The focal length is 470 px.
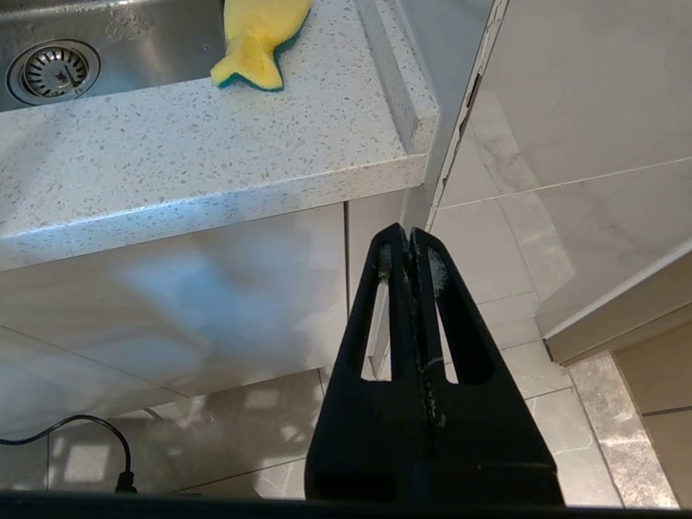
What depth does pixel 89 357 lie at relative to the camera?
0.60 meters

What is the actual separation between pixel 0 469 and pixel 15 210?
1002 mm

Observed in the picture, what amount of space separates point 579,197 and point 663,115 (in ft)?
0.34

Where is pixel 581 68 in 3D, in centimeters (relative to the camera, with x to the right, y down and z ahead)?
(11.8, -9.6, 22.8)

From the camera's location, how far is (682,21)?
21.2cm

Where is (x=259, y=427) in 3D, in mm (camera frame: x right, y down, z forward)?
(-188, 364, 1013)

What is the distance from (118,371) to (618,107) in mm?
704

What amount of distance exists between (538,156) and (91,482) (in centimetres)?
110.0

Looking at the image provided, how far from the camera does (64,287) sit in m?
0.40

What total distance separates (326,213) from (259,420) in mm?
773

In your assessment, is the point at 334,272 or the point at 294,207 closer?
the point at 294,207

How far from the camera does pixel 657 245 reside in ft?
1.91

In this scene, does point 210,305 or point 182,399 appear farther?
point 182,399

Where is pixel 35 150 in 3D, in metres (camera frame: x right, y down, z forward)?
(-0.202, -0.071, 0.310)

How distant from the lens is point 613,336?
0.83 metres

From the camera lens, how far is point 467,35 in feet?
0.68

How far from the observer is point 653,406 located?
0.96m

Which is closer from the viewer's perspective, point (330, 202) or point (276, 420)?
point (330, 202)

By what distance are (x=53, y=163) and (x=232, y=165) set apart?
11.5 centimetres

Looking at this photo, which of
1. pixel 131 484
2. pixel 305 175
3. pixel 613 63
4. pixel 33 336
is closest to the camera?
pixel 613 63

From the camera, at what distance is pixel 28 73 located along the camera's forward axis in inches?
24.74

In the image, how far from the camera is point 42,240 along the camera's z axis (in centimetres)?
29.5

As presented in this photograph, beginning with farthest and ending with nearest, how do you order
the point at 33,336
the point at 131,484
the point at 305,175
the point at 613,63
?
the point at 131,484 → the point at 33,336 → the point at 305,175 → the point at 613,63
